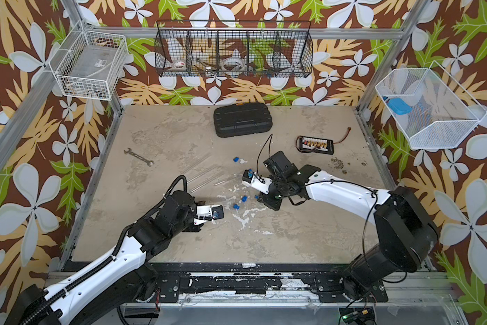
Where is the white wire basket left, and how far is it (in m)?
(89, 63), 0.870 m
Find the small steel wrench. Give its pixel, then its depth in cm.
(129, 151), 107.6 cm
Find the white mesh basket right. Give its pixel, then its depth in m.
(434, 113), 0.826 m
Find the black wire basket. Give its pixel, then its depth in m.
(202, 49), 1.018 m
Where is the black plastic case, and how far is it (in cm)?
(238, 119), 110.2 cm
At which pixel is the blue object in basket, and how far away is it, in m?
(399, 106), 0.872 m
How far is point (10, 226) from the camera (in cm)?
66.2
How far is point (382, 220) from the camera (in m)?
0.452
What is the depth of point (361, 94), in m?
1.213
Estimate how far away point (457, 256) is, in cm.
74.2
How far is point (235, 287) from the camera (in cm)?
76.4
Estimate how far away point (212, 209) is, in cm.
70.4
